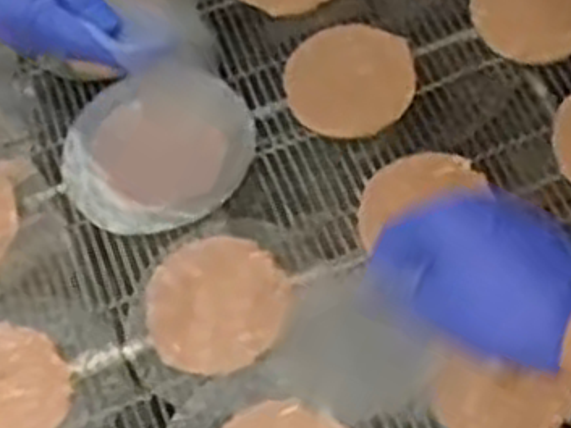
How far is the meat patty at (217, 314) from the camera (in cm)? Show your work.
Endpoints: (142, 303), (290, 303)
Actual span ≈ 8.7 cm
Span in the image = 290 - 142 = 148 px
Focal length ≈ 1140 px
Depth = focal length × actual span / span in the image = 1140 × 8.7 / 148 = 67.0 cm
